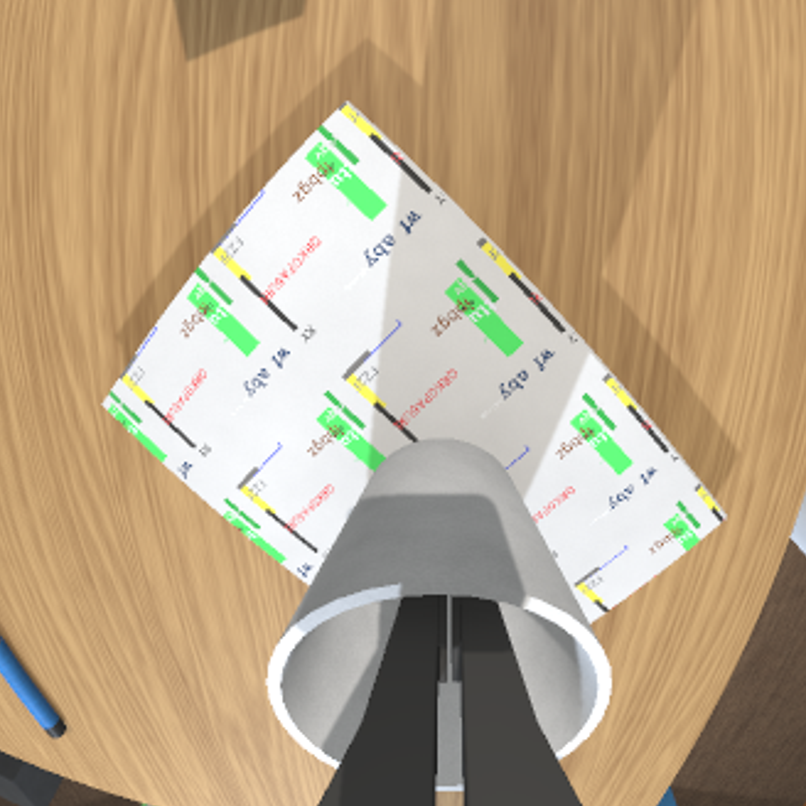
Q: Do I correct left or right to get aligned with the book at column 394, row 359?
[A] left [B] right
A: A
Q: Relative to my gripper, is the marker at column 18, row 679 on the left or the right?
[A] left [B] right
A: A
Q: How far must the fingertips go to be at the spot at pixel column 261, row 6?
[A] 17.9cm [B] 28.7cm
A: A
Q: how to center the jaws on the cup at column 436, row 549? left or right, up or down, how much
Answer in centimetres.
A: 0.3cm to the left, then 1.2cm up
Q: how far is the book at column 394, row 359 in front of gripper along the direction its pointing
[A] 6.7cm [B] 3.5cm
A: A
